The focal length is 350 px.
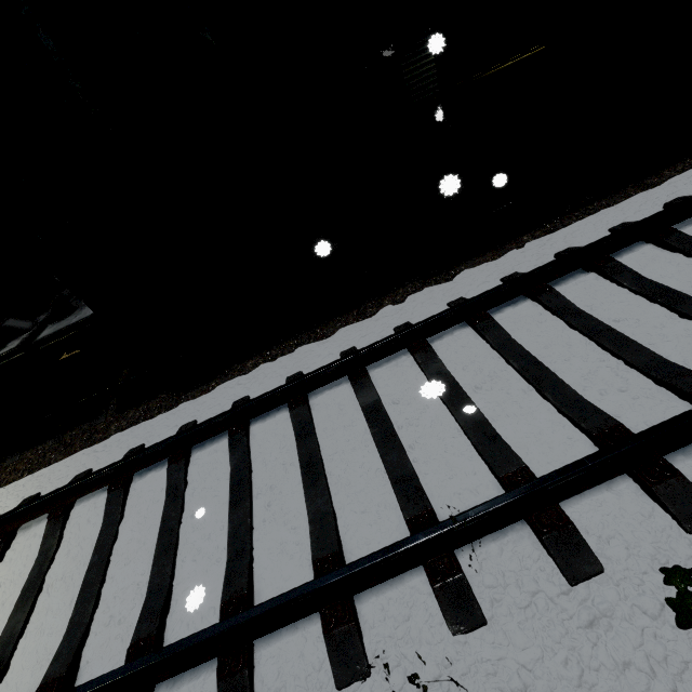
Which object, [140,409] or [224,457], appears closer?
[224,457]

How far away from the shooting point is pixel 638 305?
3.45 m

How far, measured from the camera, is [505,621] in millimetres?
2057

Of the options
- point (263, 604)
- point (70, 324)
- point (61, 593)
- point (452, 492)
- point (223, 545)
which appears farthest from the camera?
point (70, 324)

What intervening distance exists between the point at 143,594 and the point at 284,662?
1.55m

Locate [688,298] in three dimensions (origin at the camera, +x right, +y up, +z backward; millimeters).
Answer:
(3195, 439, -3230)

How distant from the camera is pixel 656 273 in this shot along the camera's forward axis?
3674 mm

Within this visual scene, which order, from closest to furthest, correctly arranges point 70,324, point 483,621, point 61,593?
point 483,621 → point 61,593 → point 70,324

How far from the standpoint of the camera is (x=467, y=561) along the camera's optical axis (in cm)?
233

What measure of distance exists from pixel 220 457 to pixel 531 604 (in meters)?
3.10

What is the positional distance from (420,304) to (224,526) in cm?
353

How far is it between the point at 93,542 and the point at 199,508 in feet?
4.17

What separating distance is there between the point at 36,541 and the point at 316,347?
3.92 meters

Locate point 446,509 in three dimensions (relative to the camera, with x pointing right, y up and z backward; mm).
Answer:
(760, -1245, -2629)

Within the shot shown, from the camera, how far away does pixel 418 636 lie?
2.13 meters

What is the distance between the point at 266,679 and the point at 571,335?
12.4ft

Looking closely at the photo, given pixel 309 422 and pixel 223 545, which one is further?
pixel 309 422

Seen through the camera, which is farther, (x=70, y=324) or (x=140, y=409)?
(x=140, y=409)

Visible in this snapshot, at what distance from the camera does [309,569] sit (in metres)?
2.67

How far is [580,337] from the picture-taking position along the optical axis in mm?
3387

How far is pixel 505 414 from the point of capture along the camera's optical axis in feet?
10.1

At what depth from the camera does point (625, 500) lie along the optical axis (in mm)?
2273

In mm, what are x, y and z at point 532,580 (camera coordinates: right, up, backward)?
(1153, -1447, -2139)
